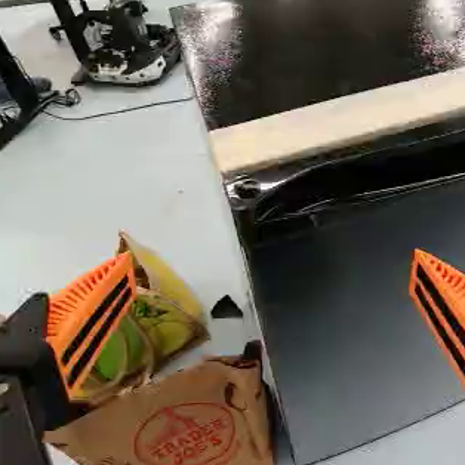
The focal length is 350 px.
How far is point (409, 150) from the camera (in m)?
0.222
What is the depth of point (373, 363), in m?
0.414
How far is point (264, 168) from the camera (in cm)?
21.7
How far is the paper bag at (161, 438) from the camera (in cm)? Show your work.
True span ≈ 32.8 cm
Opposite edges: (76, 460), (267, 413)
Apparent span = √((267 - 76)² + (460 - 413)²) = 197 px
Distance from the camera = focal length × true span / apparent span = 350 × 32.8 / 197 = 58.3 cm
